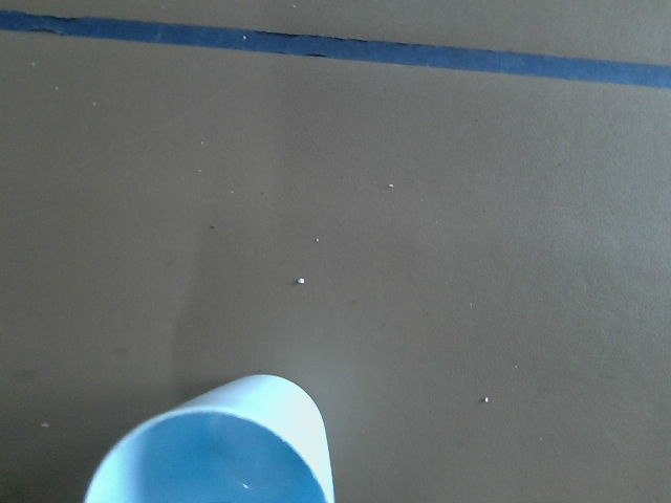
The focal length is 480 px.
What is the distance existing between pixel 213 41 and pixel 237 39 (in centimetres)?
1.2

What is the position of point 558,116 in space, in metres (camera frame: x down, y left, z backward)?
(-0.061, -0.102, -0.223)

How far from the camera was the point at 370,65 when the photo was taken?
0.23 metres

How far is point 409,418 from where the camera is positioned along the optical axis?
22.4 centimetres

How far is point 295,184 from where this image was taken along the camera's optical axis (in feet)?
0.75

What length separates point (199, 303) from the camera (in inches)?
8.99

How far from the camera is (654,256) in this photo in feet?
0.72

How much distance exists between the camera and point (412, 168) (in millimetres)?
225

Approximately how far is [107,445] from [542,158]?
0.24 m

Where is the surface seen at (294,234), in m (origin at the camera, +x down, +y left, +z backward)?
(-0.007, 0.020, -0.227)

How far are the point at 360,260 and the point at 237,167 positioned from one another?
0.07 m

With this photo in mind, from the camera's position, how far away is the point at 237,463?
0.736ft

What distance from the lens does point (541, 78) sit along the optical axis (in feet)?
0.73

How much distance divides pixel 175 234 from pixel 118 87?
7.5 centimetres

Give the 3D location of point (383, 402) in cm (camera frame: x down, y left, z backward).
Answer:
(7.1, -2.1, -22.5)

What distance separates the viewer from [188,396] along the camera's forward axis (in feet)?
0.75

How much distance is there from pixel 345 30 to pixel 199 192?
0.335ft

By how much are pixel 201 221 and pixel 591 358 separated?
19.1 cm
